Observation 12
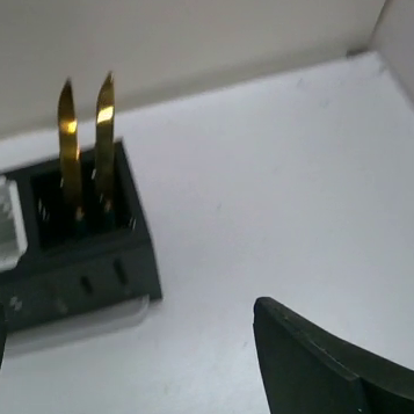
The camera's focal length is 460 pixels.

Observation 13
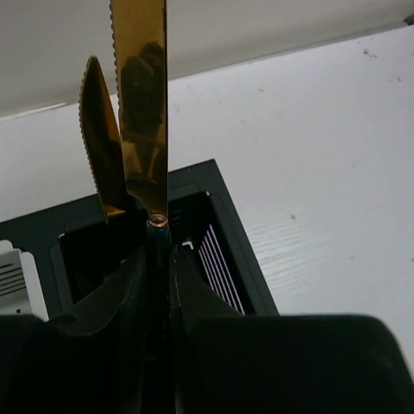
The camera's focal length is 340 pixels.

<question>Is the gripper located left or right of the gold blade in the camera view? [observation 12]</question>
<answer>right</answer>
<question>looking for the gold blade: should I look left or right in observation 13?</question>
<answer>left</answer>
